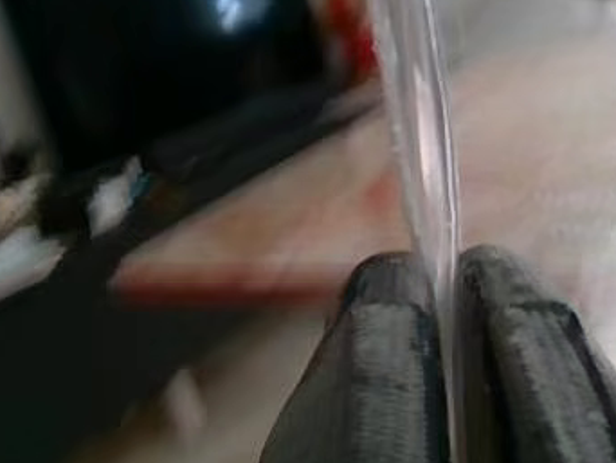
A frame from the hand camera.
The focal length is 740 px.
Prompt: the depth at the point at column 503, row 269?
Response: 0.082 m

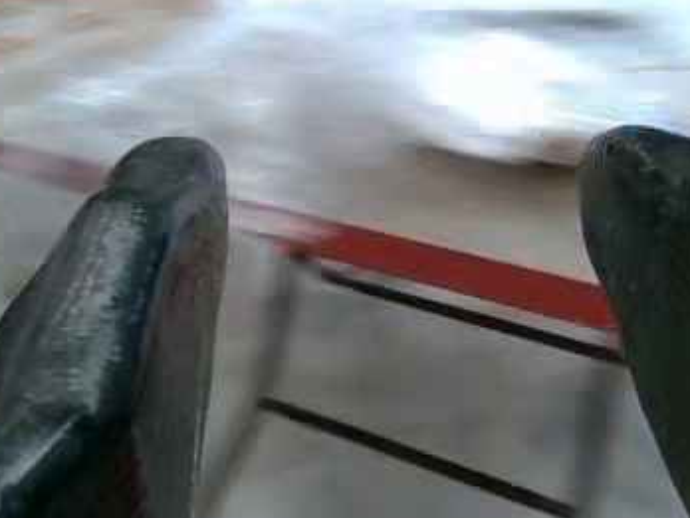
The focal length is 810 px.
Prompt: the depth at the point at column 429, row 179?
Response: 0.261 m

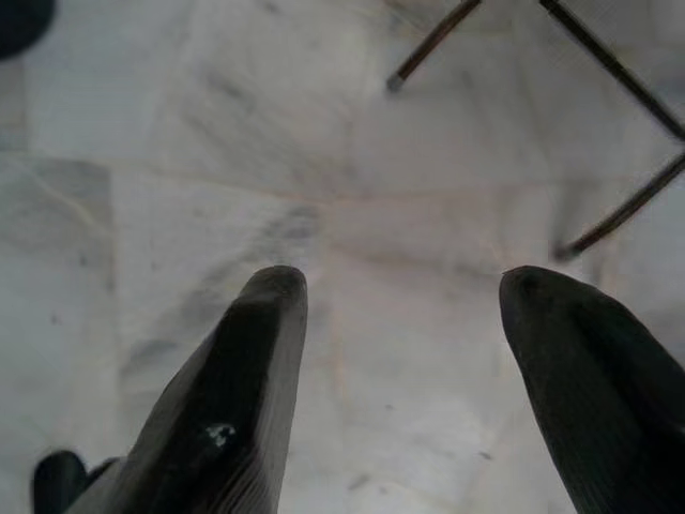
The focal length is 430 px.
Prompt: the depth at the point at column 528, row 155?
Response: 0.803 m

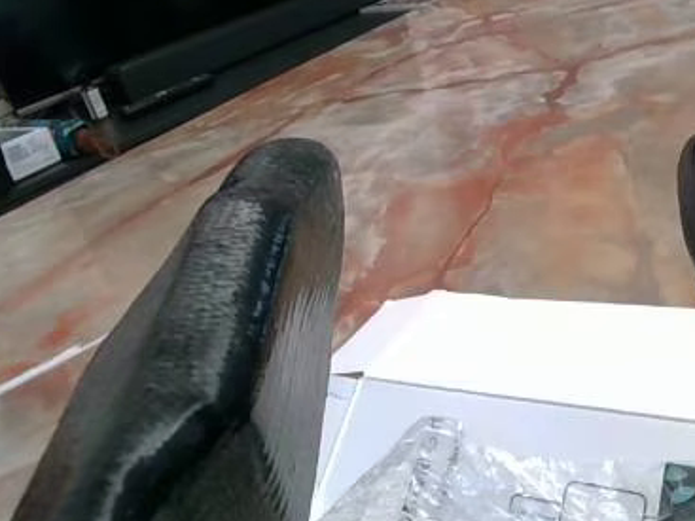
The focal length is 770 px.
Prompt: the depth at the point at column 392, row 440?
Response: 0.225 m

